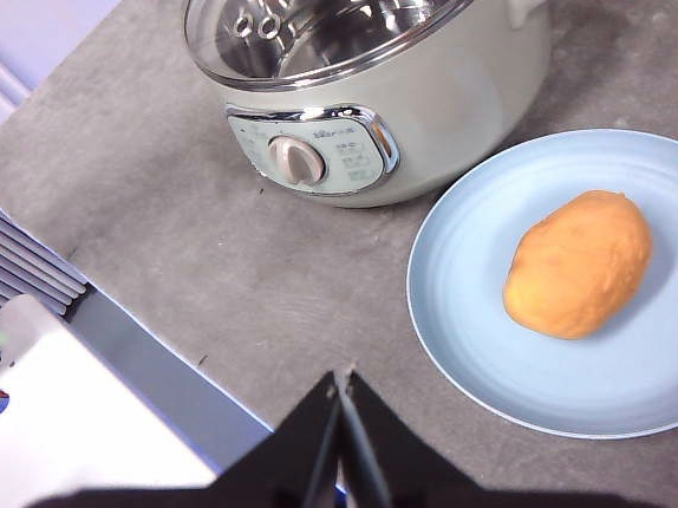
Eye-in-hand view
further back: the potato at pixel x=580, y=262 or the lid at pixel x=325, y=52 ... the lid
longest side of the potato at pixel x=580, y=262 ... 0.086 metres
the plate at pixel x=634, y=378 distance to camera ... 0.287 metres
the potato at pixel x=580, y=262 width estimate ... 0.061 metres
